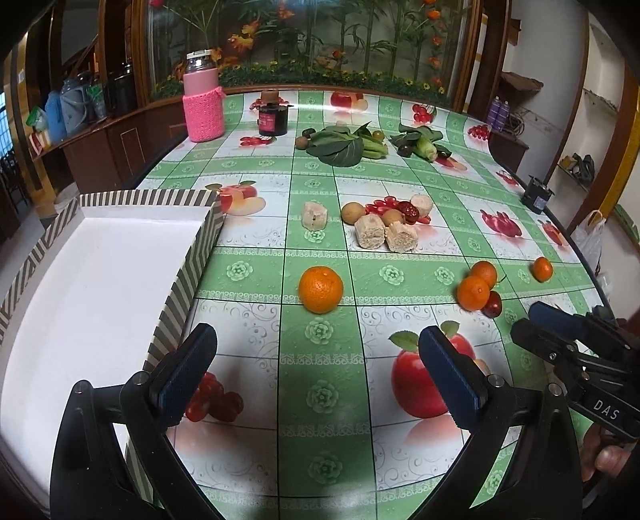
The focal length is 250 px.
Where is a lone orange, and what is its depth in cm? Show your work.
Pixel: (321, 289)
Edges: (320, 266), (320, 314)
Size in the image = 314 − 266 = 48 px
Actual size ≈ 3.4 cm
Depth = focal length × actual size ÷ size in the image = 250 × 3.4 ÷ 48 = 17.7 cm
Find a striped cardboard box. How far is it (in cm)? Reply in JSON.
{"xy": [188, 280], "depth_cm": 16.0}
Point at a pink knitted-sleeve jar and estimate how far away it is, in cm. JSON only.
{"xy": [202, 100], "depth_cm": 34.1}
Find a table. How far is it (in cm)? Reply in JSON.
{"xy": [320, 400], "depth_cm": 14.0}
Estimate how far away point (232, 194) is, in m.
0.283
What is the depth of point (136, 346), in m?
0.138
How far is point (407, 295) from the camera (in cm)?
20.3
